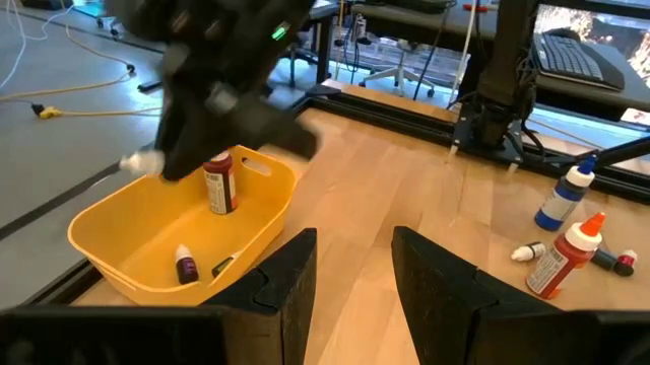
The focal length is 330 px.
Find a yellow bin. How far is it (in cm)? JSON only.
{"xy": [127, 232], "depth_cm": 34.9}
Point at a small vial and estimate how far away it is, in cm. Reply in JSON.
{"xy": [531, 251], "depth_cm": 41.2}
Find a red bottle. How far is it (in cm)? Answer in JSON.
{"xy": [572, 251], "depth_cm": 33.4}
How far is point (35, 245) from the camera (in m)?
1.380
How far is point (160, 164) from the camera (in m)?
0.251
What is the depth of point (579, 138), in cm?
68.3
